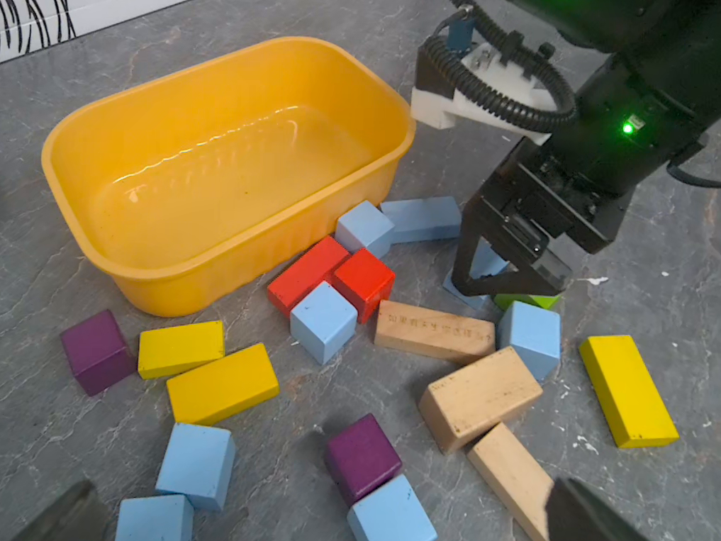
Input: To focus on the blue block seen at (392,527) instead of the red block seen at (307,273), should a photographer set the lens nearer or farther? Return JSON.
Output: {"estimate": "nearer"}
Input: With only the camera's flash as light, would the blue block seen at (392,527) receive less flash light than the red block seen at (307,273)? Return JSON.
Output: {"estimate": "no"}
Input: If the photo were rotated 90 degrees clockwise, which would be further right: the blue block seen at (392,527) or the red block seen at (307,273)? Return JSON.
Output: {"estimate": "the red block"}
